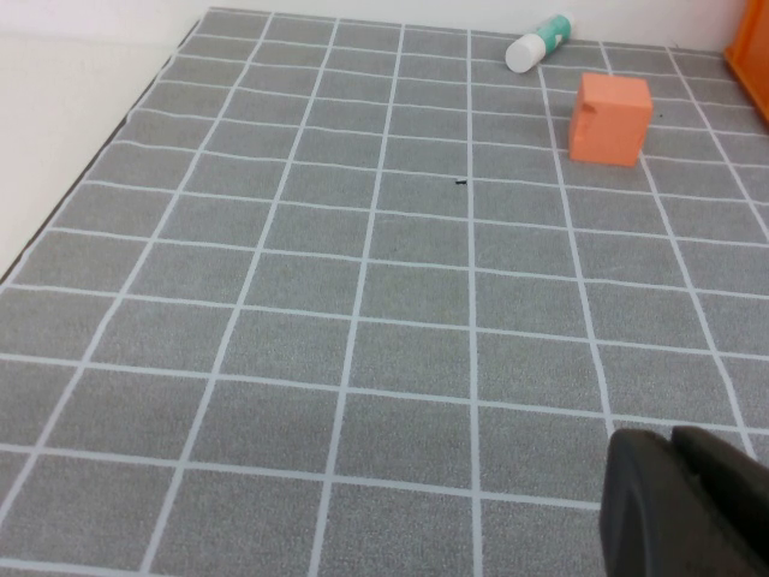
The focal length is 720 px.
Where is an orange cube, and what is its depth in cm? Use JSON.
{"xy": [613, 107], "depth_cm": 39.5}
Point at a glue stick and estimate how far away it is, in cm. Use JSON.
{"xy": [530, 48], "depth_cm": 49.9}
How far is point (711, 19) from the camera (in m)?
0.536
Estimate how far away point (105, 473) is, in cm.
24.5
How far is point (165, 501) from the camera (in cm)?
23.7
